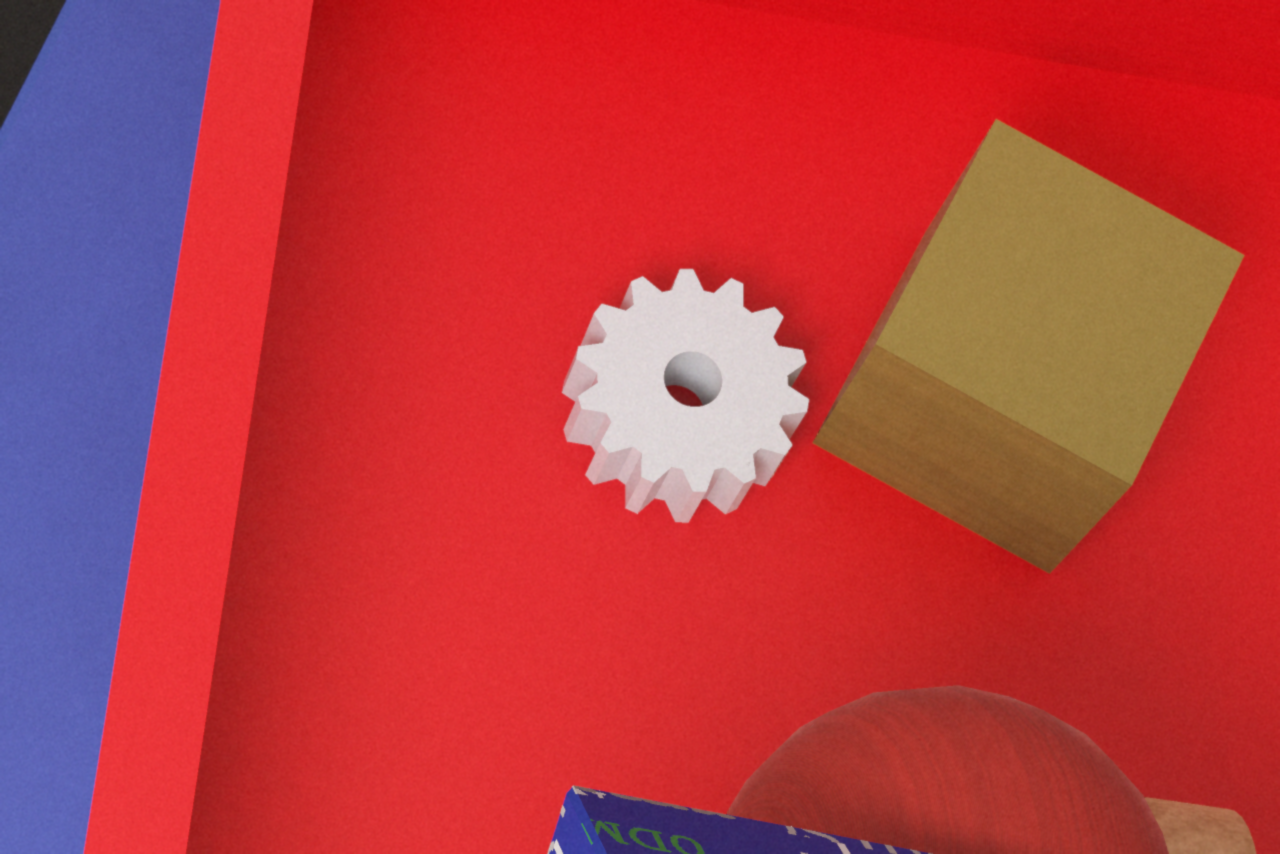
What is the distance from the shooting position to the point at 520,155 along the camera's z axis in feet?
1.857

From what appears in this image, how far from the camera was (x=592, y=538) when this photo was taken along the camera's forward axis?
21.46 inches

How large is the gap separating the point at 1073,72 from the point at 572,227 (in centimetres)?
9.4

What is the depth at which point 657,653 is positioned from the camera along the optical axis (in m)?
0.540

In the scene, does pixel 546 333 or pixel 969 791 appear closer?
pixel 969 791

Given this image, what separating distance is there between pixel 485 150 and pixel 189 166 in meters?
0.049

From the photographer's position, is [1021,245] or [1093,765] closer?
[1093,765]

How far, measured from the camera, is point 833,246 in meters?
0.570

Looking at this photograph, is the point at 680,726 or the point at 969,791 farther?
the point at 680,726

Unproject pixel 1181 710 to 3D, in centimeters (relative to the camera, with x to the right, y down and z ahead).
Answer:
(8.8, 4.6, 55.2)

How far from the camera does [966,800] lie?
0.426 meters

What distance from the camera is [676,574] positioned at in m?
0.545

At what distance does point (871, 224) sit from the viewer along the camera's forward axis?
1.879 ft

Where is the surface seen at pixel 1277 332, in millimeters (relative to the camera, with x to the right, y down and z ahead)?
(108, -16, 579)

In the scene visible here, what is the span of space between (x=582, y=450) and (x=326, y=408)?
0.042 m

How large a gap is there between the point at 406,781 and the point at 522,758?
19 millimetres

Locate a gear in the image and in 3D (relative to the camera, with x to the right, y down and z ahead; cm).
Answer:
[698,361], at (0.9, -1.0, 54.6)

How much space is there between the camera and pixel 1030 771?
1.414 feet
